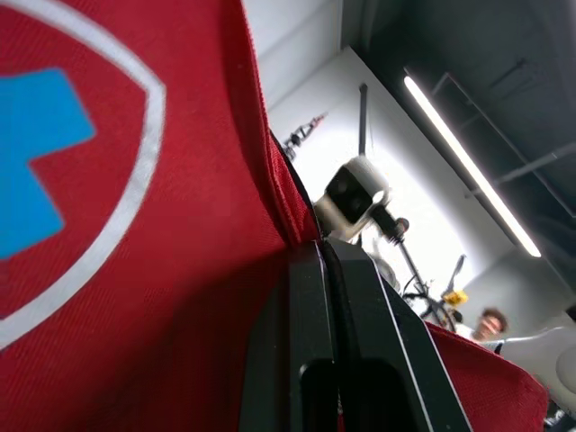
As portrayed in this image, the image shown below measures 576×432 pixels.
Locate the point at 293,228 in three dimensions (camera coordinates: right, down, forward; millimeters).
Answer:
(1, 3, 101)

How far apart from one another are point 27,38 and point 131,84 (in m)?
0.025

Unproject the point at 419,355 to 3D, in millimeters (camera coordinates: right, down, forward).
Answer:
(23, 24, 61)

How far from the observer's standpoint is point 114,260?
0.281ft

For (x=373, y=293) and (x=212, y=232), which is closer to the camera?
(x=373, y=293)

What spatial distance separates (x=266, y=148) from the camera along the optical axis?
0.103 meters

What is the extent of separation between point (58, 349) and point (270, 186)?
2.55 inches

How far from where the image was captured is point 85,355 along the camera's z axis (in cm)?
8.1

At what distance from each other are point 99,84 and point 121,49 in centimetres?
1.3

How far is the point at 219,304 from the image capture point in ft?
0.313

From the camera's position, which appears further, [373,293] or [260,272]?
[260,272]

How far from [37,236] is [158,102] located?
0.046 m

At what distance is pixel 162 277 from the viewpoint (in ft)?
0.298

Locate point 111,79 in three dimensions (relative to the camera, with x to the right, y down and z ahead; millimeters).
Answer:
(-47, -36, 92)

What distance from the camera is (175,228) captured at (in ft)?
0.308

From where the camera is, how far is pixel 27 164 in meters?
0.082

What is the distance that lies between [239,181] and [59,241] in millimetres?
47

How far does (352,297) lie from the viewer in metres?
0.069

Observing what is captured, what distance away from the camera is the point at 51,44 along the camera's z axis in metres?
0.088
